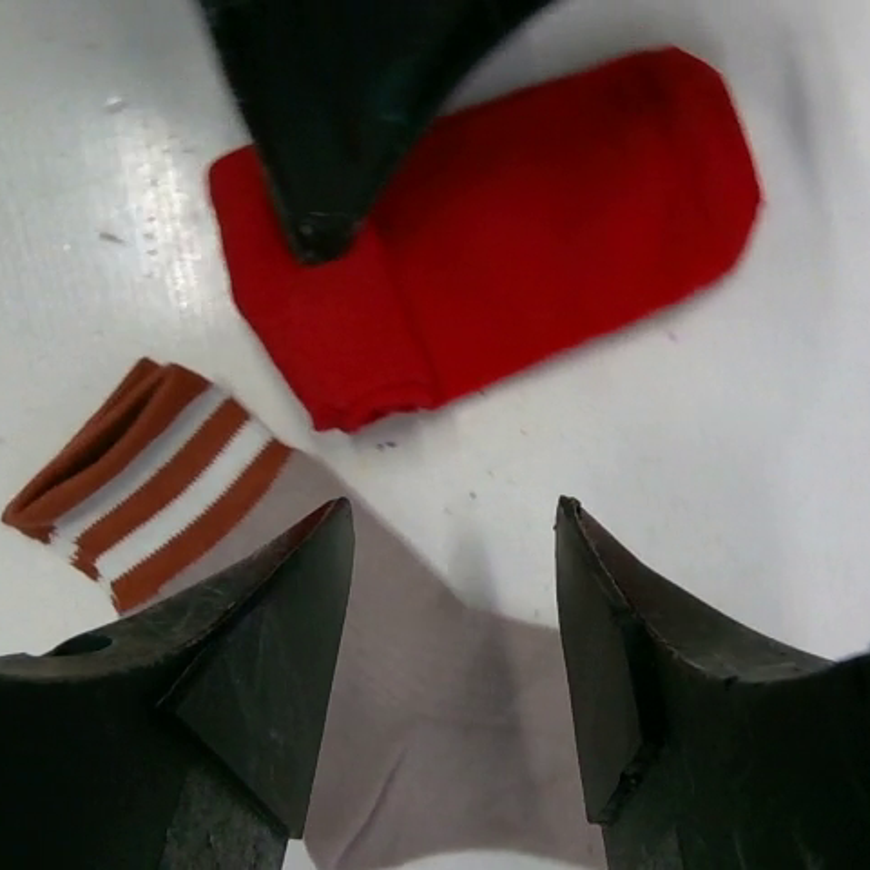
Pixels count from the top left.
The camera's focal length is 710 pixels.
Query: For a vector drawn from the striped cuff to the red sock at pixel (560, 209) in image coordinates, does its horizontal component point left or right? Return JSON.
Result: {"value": "right"}
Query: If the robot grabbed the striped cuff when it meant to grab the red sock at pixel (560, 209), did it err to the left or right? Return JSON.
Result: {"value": "left"}
